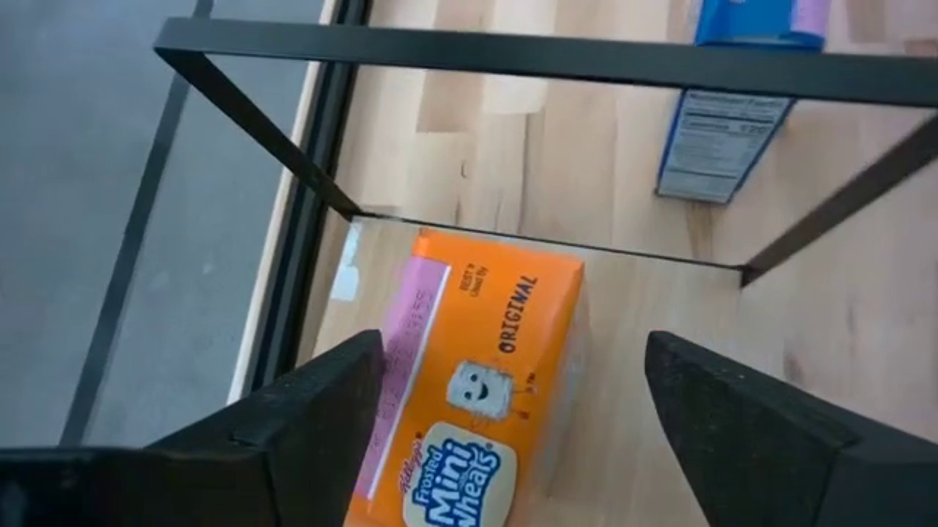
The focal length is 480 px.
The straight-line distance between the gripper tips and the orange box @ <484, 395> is 0.7 inches.
